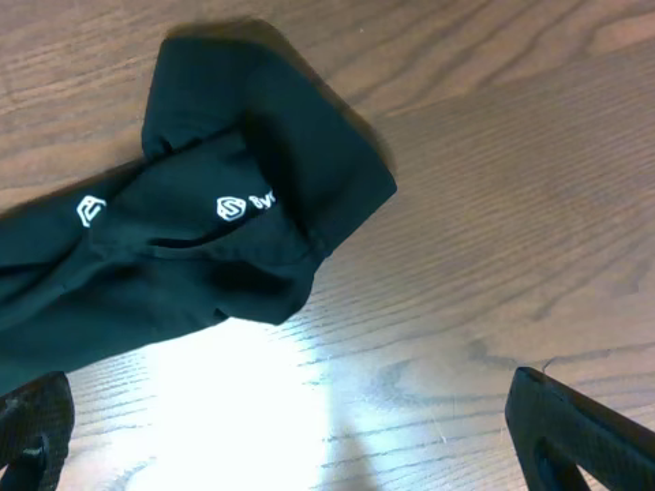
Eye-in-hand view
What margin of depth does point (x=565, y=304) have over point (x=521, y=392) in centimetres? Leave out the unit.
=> 26.3
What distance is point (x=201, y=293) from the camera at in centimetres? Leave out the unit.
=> 28.0
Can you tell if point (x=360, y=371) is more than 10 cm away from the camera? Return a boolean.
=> True
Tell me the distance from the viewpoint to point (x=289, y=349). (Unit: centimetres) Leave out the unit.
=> 33.8
